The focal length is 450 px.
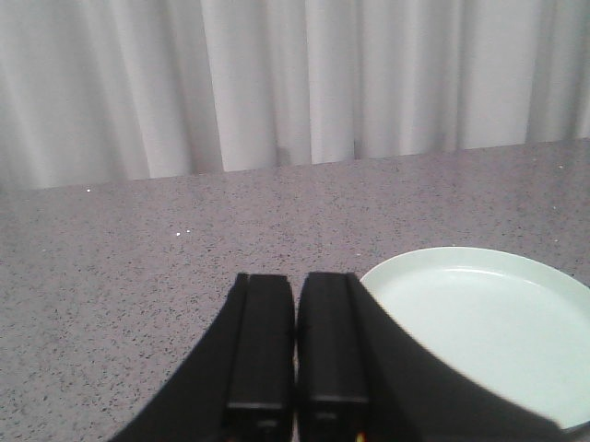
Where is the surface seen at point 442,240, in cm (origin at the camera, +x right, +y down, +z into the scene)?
(14.9, 4.1, 45.8)

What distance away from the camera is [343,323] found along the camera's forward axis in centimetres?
9.5

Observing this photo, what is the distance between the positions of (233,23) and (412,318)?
441 mm

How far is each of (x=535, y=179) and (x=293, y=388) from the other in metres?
0.580

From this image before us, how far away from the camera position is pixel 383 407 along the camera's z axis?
0.070 metres

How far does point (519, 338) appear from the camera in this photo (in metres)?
0.327

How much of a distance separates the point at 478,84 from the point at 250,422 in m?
0.683

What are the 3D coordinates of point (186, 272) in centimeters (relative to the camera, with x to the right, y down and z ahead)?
(-10.8, 7.1, 44.8)

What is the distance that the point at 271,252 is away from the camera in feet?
1.527

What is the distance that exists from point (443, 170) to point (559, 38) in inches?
10.39

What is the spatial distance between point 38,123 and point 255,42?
13.11 inches

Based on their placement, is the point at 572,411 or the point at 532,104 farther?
the point at 532,104

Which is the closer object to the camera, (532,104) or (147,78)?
(147,78)

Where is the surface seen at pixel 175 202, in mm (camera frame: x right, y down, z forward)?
(-160, 2, 601)

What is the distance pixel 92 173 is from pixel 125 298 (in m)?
0.355

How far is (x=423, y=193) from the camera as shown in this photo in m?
0.560

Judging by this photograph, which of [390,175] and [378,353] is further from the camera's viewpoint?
[390,175]

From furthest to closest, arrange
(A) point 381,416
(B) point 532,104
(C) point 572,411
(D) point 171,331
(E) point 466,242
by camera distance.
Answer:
(B) point 532,104
(E) point 466,242
(D) point 171,331
(C) point 572,411
(A) point 381,416

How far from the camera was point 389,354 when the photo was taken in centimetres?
7.7

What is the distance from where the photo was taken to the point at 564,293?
35.1cm

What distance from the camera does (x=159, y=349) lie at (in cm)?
35.4

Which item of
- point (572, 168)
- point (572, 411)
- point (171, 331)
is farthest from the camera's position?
point (572, 168)

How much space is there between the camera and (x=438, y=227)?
0.481 meters
